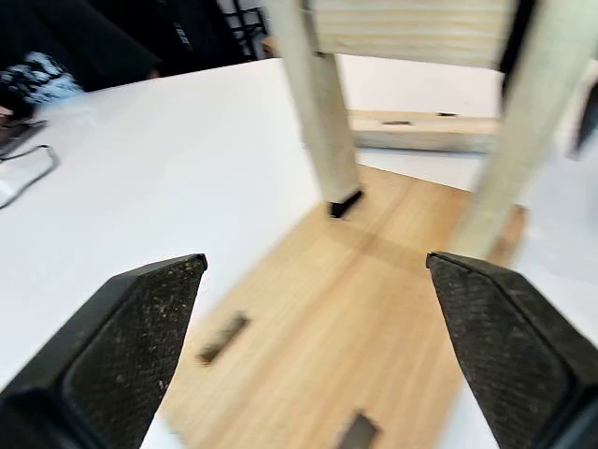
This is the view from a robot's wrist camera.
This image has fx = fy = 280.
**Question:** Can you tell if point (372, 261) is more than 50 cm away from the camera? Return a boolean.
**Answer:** False

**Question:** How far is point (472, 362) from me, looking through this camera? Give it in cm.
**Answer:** About 7.3 cm

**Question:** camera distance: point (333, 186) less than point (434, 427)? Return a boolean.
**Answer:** False

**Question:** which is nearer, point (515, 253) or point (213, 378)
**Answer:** Point (213, 378)

